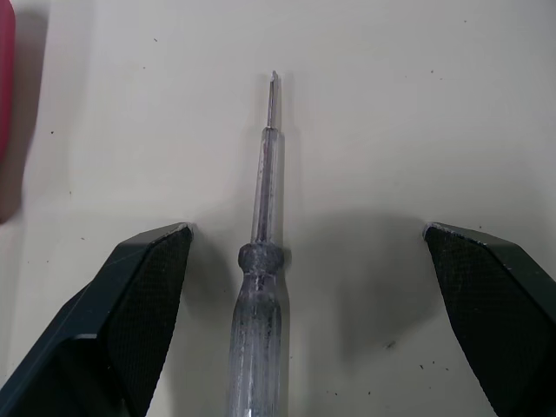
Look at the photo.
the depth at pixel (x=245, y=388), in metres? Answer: 0.083 metres
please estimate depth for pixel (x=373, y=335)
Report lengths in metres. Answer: 0.094 metres
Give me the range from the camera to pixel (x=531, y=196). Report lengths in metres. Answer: 0.100 metres
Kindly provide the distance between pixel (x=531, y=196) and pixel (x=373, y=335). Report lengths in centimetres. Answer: 6.2 centimetres
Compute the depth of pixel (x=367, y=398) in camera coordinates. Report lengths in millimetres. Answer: 89 millimetres
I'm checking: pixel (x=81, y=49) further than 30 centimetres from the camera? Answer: No
